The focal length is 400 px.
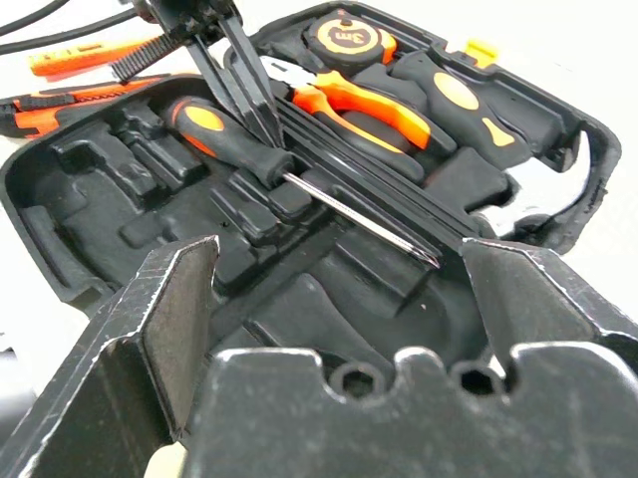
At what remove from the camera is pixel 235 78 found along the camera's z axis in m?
0.21

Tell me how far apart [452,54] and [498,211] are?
5.33 inches

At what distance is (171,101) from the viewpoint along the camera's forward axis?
255 millimetres

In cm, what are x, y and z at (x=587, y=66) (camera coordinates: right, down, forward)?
(20.9, -13.0, 30.1)

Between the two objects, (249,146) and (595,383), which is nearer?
(595,383)

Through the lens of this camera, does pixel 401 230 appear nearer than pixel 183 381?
No

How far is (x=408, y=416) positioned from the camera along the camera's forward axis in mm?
43

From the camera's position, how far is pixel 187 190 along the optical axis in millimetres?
229

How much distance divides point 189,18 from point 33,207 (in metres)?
0.12

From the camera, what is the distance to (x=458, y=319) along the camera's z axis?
182 mm

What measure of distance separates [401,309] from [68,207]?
0.19m

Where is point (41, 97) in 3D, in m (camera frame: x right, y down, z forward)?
(-0.179, -0.091, 0.257)

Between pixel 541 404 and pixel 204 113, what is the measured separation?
232mm

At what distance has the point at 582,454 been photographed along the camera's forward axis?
3.9 cm

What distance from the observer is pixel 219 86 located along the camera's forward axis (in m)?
0.21

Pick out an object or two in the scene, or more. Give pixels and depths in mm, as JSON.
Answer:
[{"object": "screwdriver", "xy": [223, 139], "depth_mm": 226}]

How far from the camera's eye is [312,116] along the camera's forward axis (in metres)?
0.24

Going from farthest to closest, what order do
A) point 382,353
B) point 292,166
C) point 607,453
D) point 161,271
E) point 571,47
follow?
point 571,47 > point 292,166 > point 382,353 > point 161,271 > point 607,453
